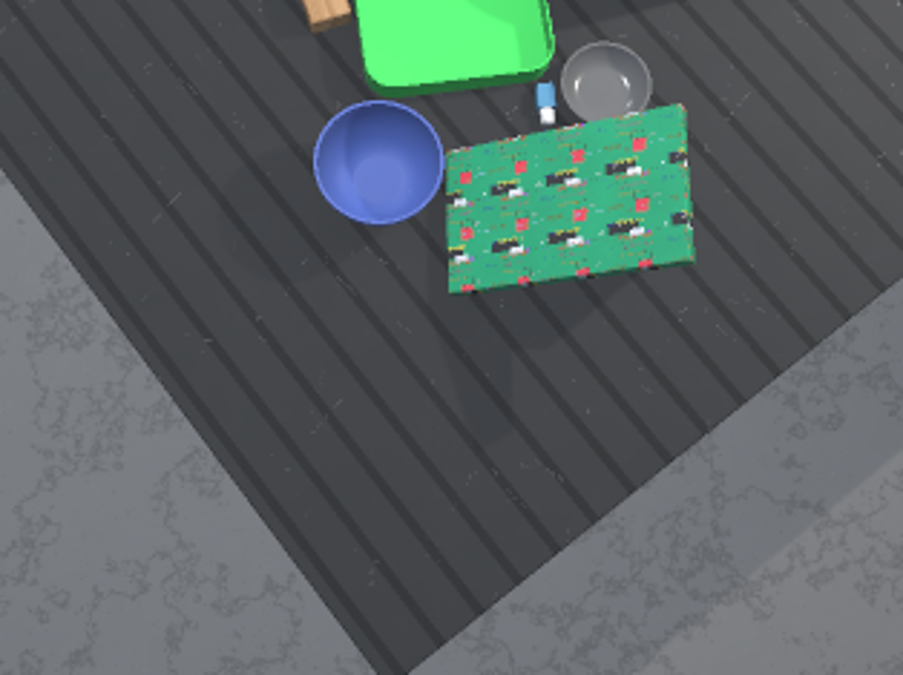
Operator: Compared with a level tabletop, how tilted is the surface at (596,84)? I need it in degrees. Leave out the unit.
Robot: 2
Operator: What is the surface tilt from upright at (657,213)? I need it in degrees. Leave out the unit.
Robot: 59
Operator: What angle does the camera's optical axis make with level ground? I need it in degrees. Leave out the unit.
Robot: 77
